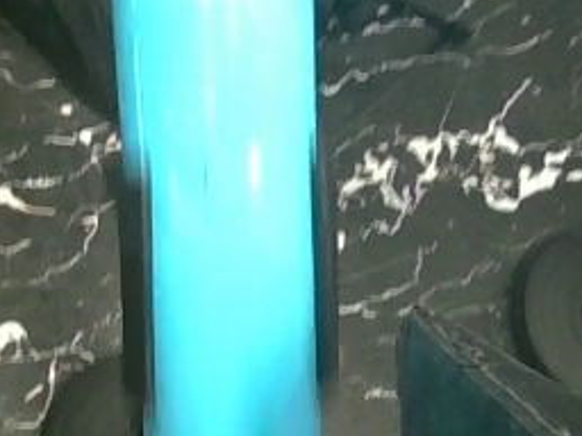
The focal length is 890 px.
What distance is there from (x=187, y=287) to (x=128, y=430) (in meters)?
0.359

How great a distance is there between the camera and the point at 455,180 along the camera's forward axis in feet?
1.826

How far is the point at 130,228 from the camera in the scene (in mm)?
140

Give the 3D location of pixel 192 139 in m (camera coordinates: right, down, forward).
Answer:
(-0.015, -0.012, 0.133)

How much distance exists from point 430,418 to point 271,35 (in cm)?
6.0

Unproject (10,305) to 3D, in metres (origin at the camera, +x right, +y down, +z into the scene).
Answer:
(-0.157, 0.049, 0.483)

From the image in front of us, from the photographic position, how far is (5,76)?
524mm

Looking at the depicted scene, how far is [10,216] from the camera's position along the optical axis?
1.635ft

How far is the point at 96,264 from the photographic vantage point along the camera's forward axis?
50.0 cm

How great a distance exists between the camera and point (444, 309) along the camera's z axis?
53.0 cm

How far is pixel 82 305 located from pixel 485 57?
299mm

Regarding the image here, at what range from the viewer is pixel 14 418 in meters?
0.466

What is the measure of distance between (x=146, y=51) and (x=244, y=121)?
0.72 inches

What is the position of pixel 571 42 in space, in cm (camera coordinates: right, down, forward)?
(18.0, -11.4, 60.3)

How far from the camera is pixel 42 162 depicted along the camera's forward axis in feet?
1.679

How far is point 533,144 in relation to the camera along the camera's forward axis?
574 mm

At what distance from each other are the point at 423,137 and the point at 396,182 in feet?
0.119
